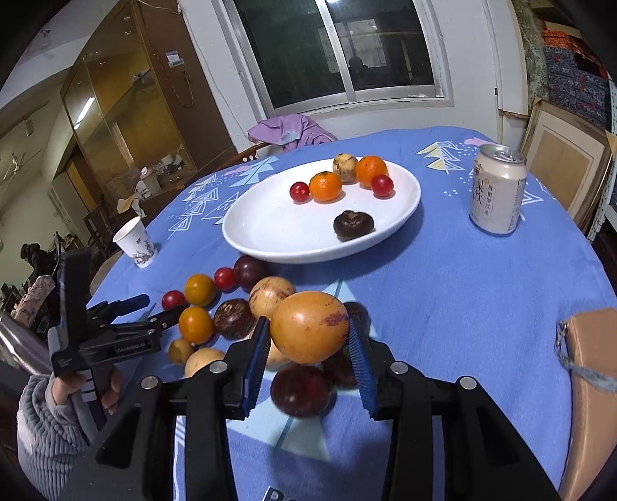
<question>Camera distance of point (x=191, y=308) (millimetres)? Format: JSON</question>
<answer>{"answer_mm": 210}</answer>
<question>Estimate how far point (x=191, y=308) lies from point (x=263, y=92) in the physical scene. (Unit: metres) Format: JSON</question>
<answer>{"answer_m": 1.543}</answer>
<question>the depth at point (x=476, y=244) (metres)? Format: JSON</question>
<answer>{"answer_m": 0.210}</answer>
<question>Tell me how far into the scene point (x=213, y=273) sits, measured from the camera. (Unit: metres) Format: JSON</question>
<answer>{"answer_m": 0.300}</answer>
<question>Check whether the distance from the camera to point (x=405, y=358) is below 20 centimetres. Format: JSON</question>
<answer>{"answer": true}</answer>
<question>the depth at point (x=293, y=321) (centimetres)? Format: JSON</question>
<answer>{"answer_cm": 11.2}</answer>
